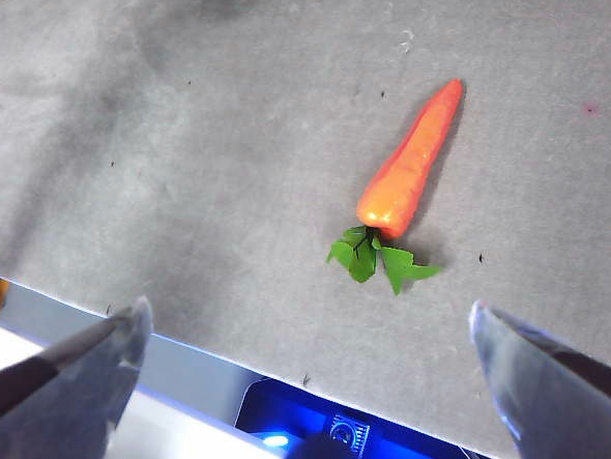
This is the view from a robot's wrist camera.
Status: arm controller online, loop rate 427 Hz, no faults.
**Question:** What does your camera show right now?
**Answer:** An orange carrot with green leaves lies on a grey surface between two gripper fingers, with a blue-lit area at the bottom edge.

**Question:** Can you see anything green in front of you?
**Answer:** Yes, some green leaves.

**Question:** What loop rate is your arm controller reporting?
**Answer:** My arm controller is reporting a loop rate of 427 Hz.

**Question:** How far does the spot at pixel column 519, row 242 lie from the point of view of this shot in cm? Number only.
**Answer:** 33.4

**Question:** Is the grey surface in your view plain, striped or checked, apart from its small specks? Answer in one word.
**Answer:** Plain

